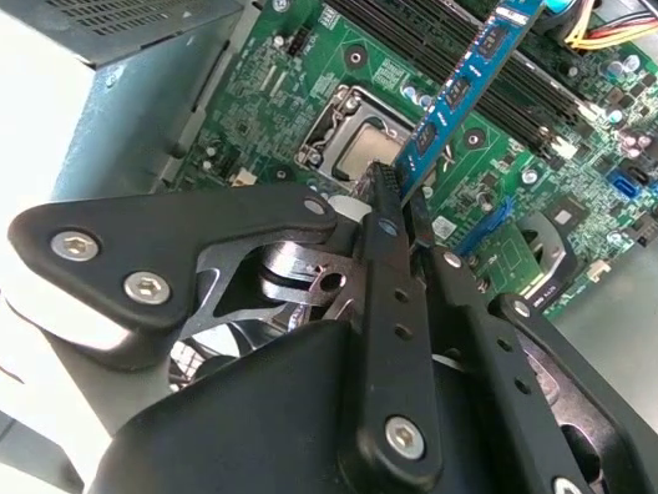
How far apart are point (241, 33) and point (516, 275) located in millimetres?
181

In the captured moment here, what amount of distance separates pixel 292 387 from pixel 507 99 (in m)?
0.213

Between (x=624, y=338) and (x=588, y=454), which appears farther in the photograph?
(x=624, y=338)

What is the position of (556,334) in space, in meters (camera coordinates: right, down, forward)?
(0.054, 0.021, 0.115)

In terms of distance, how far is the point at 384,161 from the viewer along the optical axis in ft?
0.859

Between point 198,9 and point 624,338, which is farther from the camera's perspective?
point 624,338

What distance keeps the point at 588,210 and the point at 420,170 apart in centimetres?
16.6

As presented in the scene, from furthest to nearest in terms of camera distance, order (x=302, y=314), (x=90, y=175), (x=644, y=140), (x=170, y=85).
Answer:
1. (x=644, y=140)
2. (x=170, y=85)
3. (x=90, y=175)
4. (x=302, y=314)

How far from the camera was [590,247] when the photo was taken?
0.284m

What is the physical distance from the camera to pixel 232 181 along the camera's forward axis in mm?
281

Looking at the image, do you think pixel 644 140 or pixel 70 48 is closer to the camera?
pixel 70 48

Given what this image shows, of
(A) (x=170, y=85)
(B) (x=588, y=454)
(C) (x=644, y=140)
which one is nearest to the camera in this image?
(B) (x=588, y=454)

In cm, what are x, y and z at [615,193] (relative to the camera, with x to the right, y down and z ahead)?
(16.0, -3.0, 26.6)

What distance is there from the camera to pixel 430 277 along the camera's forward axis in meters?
0.122

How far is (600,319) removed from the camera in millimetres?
284

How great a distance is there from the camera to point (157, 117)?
0.202 m

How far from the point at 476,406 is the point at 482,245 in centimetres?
19.4

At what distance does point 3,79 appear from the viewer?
0.117 m

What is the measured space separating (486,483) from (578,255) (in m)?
0.250

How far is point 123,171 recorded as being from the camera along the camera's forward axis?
20.2 centimetres

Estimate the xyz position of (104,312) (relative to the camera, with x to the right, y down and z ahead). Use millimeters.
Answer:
(-31, 9, 70)

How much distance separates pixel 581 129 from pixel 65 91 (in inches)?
8.60

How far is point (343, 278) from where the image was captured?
0.120 m
